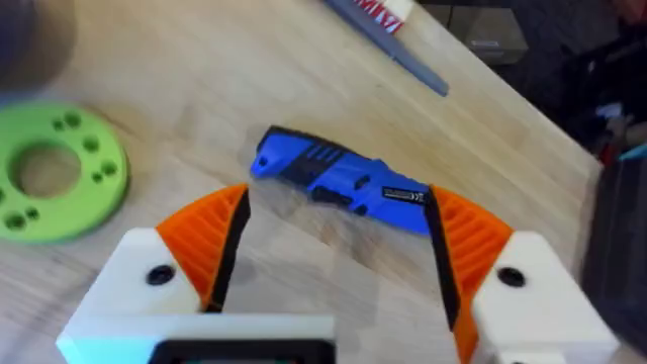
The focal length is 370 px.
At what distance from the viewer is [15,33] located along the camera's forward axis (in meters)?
0.223

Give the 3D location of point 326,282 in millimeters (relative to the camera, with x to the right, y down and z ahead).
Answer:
(-2, 91, 317)

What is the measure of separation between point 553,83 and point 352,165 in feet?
7.964

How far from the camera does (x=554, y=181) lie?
19.20 inches

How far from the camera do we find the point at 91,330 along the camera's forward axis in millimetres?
96

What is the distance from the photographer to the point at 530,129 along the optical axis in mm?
493

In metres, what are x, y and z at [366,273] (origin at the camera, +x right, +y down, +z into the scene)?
(0.035, 0.088, 0.336)

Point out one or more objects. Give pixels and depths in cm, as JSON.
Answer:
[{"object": "utility knife", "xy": [339, 184], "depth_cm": 29.8}, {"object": "bucket", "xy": [12, 30], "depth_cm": 21.9}]

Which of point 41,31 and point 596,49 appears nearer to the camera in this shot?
point 41,31

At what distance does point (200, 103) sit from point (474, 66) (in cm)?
34.7

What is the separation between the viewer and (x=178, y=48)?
1.001 feet

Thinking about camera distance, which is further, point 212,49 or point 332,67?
point 332,67

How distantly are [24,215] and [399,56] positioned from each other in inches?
14.11

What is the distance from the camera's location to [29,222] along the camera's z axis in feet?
0.731

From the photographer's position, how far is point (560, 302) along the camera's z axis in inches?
4.34

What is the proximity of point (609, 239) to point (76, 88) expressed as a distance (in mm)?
584

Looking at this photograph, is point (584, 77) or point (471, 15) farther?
point (584, 77)

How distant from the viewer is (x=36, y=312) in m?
0.231
